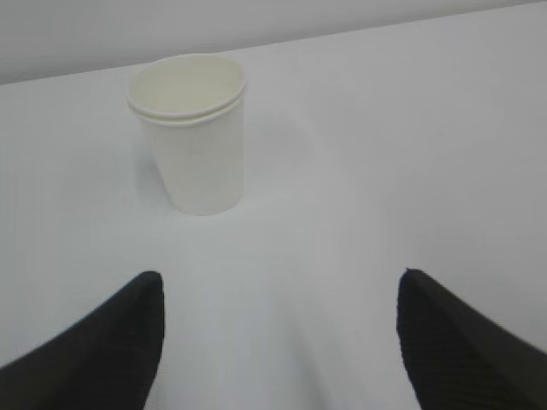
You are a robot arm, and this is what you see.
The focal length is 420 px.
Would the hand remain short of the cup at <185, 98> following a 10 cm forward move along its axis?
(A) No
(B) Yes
B
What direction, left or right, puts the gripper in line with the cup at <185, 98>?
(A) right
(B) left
B
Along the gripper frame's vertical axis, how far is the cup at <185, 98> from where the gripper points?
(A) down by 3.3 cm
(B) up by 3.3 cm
B
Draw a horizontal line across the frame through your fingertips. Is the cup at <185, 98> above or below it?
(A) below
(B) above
B
